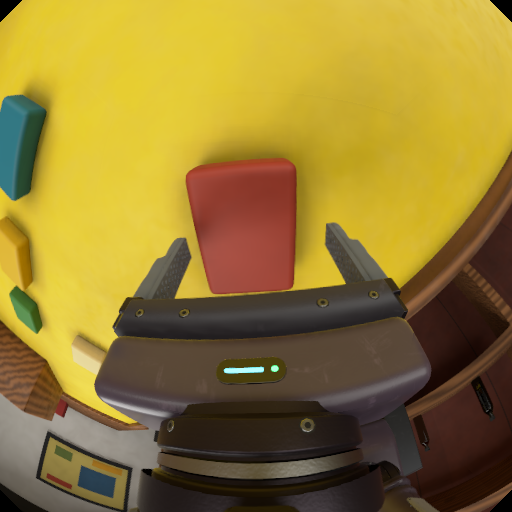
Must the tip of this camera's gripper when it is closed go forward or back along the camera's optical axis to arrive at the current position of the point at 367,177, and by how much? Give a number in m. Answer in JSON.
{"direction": "forward", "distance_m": 0.022}

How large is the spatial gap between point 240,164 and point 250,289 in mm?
120

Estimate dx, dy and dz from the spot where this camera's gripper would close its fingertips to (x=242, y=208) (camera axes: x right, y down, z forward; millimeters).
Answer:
(-11, -26, 0)

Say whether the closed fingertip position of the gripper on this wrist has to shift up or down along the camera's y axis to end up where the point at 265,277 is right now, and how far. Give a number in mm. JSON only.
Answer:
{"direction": "down", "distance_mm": 33}

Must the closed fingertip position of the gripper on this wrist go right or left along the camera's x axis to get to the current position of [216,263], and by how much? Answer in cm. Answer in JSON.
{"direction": "left", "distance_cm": 3.7}

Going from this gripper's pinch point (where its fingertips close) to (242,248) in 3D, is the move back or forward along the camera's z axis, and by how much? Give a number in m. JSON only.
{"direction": "forward", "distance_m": 0.020}

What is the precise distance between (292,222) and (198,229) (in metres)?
0.08

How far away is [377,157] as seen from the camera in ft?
0.57

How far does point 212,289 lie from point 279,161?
0.14 meters

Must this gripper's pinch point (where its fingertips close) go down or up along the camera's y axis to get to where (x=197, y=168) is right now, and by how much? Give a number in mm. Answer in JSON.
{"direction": "up", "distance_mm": 58}

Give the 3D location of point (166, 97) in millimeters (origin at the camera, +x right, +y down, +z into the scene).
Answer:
(-82, -145, 140)

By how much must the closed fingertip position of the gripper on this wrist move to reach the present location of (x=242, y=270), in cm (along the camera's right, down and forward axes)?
(-1.3, 2.6, 3.3)

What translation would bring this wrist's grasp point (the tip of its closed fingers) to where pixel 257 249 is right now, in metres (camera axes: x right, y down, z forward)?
(0.001, 0.007, 0.021)

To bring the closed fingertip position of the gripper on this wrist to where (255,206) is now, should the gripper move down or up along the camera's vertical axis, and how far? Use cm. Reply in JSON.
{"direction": "up", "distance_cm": 2.7}

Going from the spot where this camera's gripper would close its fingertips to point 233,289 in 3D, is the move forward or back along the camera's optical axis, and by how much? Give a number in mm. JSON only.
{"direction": "forward", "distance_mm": 46}

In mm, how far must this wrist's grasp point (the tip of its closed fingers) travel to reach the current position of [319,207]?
86

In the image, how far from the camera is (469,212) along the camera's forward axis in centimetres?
19.9

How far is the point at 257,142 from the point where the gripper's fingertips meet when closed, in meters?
0.09

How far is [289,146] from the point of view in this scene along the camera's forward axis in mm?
172

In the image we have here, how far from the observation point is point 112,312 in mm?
293
